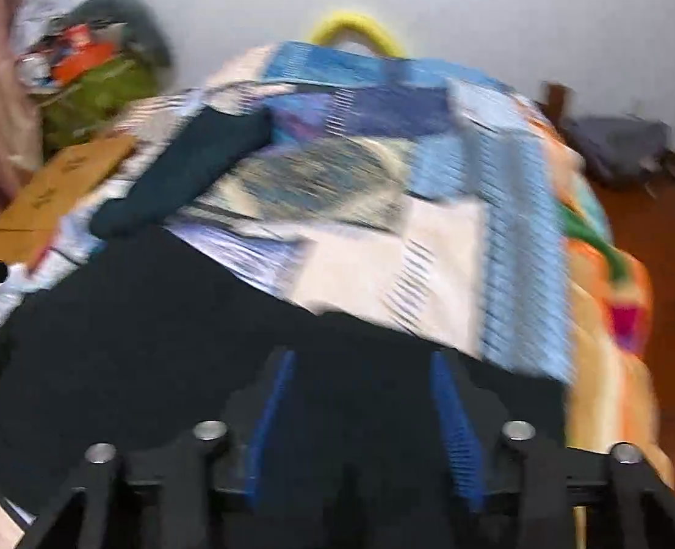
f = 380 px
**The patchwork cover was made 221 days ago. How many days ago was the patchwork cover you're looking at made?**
The patchwork cover was made 221 days ago.

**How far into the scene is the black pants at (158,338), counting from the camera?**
I'd say 25.5 centimetres.

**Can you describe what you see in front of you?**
A large black cloth and a smaller dark piece of fabric lie on a patchwork cover in blue, cream and other colours, with a pale wall behind and assorted items around the edges.

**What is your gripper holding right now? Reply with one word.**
Nothing

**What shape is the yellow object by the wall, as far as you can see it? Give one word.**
Arch

